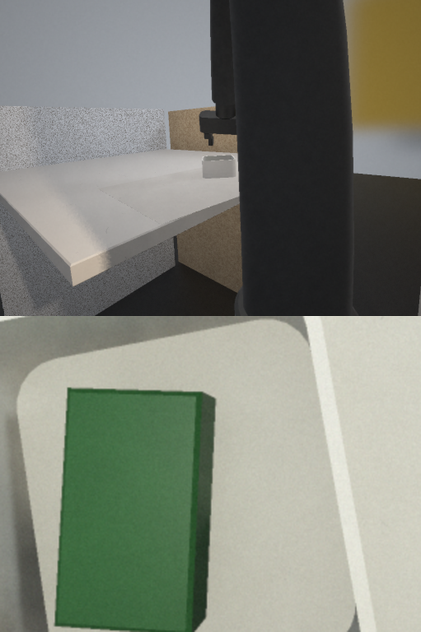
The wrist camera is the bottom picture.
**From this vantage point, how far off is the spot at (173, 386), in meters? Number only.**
0.201

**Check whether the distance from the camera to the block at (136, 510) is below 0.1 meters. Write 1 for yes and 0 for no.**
0

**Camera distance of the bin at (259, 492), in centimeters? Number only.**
19.7

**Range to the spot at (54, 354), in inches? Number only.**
8.0

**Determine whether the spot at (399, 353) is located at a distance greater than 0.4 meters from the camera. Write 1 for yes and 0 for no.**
0

